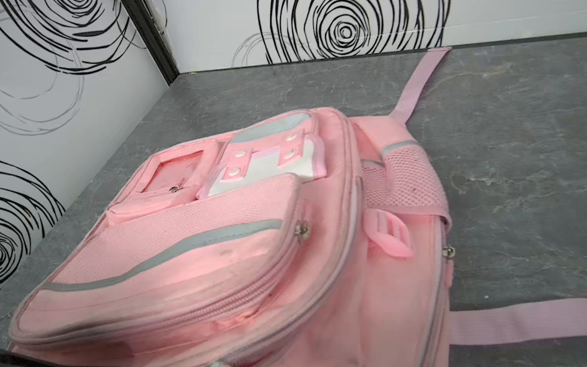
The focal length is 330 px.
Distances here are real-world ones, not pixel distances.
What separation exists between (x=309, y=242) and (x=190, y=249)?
6.8cm

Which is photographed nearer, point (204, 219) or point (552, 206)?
point (204, 219)

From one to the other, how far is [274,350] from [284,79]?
52.8 cm

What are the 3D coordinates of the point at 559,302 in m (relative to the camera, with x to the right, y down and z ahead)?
(0.196, 0.086, 0.287)

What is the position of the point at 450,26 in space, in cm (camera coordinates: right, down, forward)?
(22.1, -21.3, 55.7)

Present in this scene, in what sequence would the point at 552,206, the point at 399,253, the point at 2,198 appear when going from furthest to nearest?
the point at 2,198 → the point at 552,206 → the point at 399,253

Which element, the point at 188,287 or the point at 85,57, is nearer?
the point at 188,287

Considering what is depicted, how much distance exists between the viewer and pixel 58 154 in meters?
0.583

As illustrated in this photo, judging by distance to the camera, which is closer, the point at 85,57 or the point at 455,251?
the point at 455,251

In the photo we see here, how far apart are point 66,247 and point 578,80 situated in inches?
27.54

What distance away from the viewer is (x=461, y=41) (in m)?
0.564

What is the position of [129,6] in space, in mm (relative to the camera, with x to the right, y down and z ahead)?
(-362, -366, 697)

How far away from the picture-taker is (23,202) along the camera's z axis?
1.740 ft

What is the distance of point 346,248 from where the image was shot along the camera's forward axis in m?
0.185

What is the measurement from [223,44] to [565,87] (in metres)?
0.563

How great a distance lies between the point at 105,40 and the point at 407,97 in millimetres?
600

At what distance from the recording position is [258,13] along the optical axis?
0.652m

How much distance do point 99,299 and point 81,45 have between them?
634mm

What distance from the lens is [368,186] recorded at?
279mm

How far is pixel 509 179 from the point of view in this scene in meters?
0.369

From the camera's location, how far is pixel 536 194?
351 millimetres

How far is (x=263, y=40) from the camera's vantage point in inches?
26.91

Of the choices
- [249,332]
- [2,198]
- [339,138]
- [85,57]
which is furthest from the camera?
[85,57]
